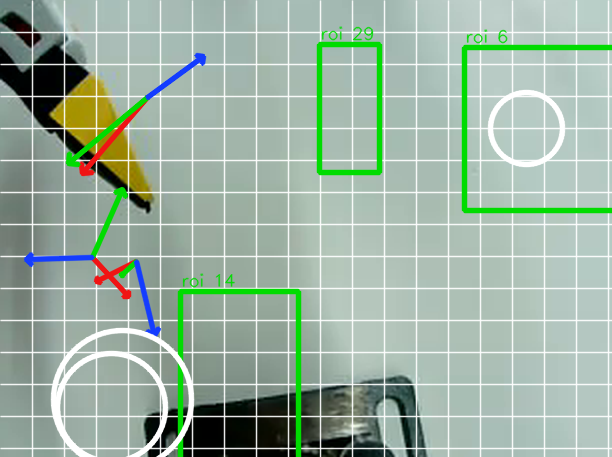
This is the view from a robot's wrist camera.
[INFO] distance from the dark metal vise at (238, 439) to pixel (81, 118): 0.136m
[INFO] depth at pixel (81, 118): 0.122m
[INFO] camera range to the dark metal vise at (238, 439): 0.154m
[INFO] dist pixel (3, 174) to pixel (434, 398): 0.341m
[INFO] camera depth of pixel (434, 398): 0.201m
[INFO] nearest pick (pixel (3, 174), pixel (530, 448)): pixel (530, 448)
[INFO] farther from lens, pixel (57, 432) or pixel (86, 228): pixel (86, 228)
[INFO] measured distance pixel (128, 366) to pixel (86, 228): 0.095m
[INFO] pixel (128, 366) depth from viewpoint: 0.210m
